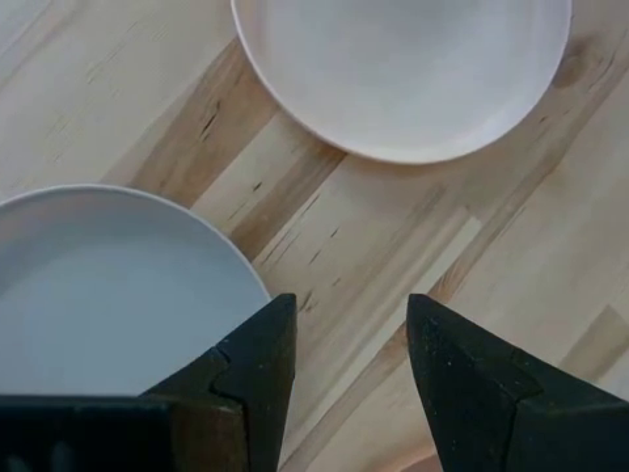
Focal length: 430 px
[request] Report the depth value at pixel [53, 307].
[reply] It's about 22.0 cm away.
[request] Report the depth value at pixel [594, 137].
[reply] It's about 26.0 cm away.
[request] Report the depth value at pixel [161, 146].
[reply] It's about 22.8 cm away.
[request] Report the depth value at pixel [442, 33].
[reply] It's about 24.5 cm away.
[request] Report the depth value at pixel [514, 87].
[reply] It's about 24.4 cm away.
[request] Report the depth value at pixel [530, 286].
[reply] It's about 25.6 cm away.
